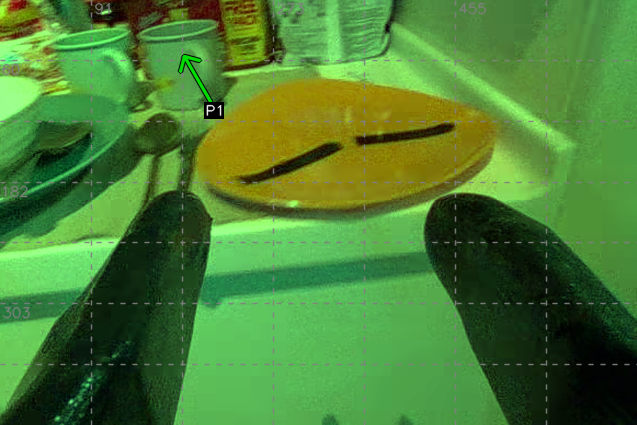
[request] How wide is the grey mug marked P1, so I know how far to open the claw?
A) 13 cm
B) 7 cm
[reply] B
